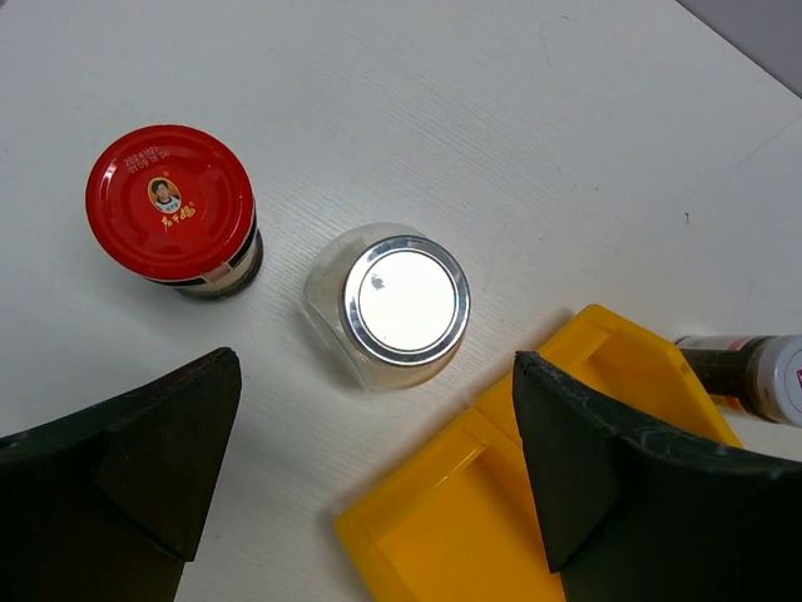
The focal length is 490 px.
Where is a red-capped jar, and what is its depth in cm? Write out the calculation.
Position in the image: (171, 206)
Opposite edges: (150, 280), (209, 136)
Size in the image = √((209 - 150)² + (280 - 136)²) = 156 px
Real size ≈ 6.5 cm
Distance = focal length × real size / size in the image = 490 × 6.5 / 156 = 20.4 cm
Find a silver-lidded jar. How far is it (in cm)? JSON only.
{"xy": [385, 291], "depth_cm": 25.1}
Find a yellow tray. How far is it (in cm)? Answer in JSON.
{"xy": [446, 532], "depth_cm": 34.9}
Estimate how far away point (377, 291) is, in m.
0.25
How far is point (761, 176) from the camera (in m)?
0.44
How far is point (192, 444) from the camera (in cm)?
11.4
